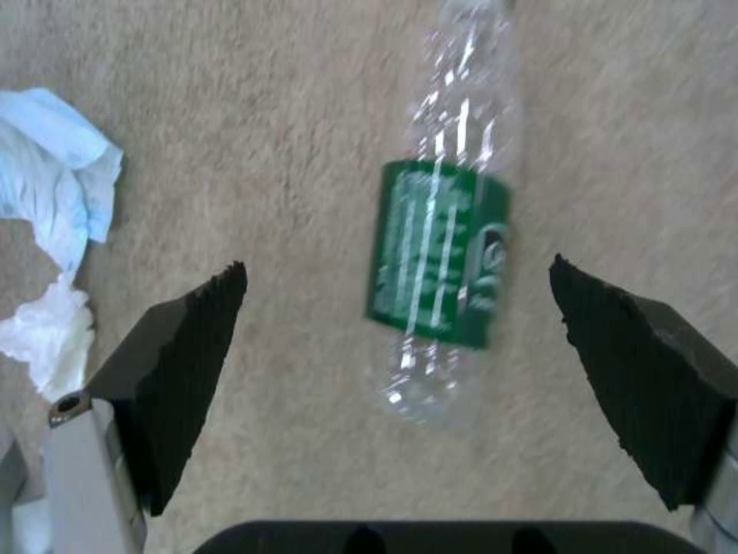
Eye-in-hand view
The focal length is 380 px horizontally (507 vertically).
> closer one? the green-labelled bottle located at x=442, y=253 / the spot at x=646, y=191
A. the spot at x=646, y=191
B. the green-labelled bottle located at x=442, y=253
B
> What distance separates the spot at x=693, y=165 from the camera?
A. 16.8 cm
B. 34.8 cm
A
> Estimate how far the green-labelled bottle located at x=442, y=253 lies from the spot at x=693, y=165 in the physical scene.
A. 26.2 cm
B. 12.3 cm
B
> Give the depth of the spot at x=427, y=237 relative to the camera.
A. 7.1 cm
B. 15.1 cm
B
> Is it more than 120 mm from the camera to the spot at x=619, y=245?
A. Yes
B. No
A
